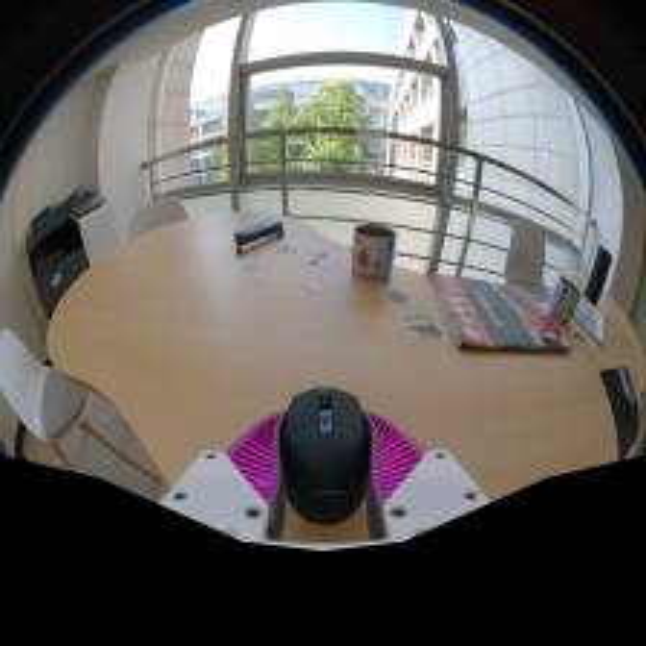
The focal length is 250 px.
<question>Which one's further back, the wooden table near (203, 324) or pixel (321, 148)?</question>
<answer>Pixel (321, 148).</answer>
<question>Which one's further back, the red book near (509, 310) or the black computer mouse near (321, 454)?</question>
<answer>The red book.</answer>
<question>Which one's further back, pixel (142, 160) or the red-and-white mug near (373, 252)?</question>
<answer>Pixel (142, 160).</answer>
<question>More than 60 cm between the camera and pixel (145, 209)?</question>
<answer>Yes.</answer>
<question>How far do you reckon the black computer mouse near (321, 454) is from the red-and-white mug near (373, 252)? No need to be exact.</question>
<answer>34 cm.</answer>
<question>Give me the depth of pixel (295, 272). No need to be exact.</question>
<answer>45 cm.</answer>
